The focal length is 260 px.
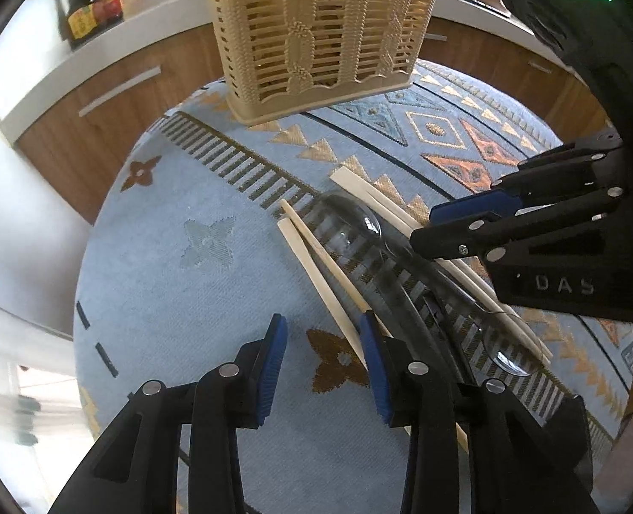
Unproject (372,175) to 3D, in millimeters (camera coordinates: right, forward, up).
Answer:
(37, 167, 55)

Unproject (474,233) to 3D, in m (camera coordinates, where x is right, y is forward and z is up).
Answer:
(0.063, 0.091, 0.009)

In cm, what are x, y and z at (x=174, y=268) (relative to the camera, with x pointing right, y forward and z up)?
(-8.5, 14.0, -0.7)

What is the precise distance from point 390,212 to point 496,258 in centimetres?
9.1

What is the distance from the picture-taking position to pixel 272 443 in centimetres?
10.5

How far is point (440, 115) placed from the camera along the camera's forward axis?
202mm

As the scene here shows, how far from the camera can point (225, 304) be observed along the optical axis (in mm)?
133

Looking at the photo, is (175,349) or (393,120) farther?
(393,120)

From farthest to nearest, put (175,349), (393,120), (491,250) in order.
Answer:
(393,120) > (175,349) > (491,250)

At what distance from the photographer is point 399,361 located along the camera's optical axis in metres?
0.081

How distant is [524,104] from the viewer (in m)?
0.519

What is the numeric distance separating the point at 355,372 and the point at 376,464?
5.3cm

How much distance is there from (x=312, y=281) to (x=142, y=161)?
177mm

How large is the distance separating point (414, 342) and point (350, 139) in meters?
0.147

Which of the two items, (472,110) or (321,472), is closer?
(321,472)

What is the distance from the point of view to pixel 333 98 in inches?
7.71

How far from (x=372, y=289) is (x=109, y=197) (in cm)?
21.3

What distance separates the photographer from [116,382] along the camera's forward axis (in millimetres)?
111

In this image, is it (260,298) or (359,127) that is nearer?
(260,298)

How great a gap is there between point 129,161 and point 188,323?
16.2 centimetres

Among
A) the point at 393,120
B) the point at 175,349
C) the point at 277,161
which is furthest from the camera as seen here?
the point at 393,120

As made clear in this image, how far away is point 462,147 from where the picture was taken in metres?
0.186

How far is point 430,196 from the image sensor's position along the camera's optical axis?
162 millimetres
